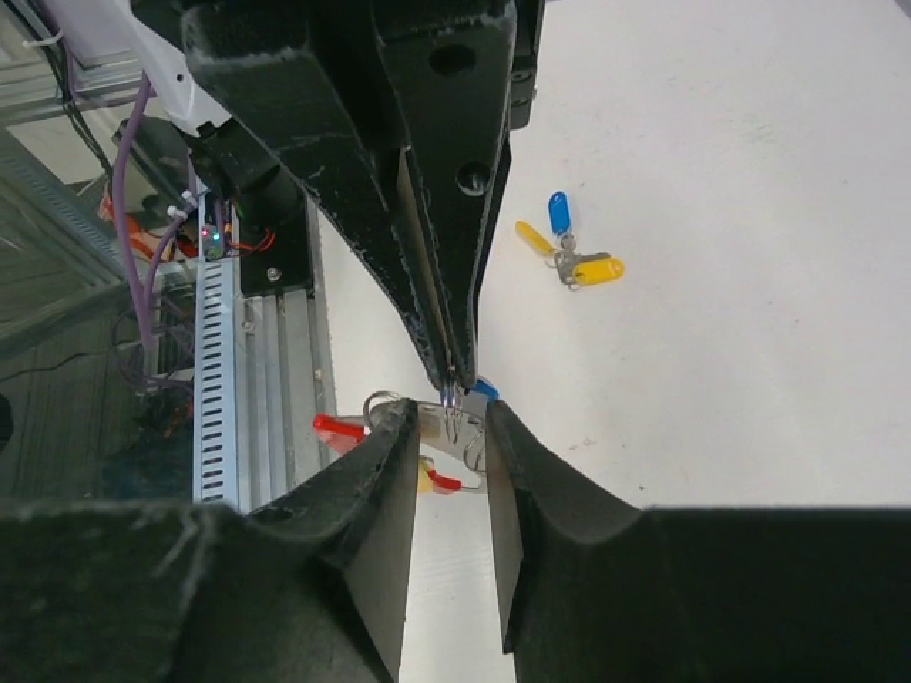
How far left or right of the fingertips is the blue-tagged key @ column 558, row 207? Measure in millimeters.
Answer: Right 98 millimeters
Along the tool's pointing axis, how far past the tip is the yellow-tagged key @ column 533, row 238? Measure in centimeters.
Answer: 33.6 centimeters
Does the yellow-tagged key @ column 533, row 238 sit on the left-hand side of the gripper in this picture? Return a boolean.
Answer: False
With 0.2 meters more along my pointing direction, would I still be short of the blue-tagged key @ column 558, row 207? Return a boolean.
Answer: True
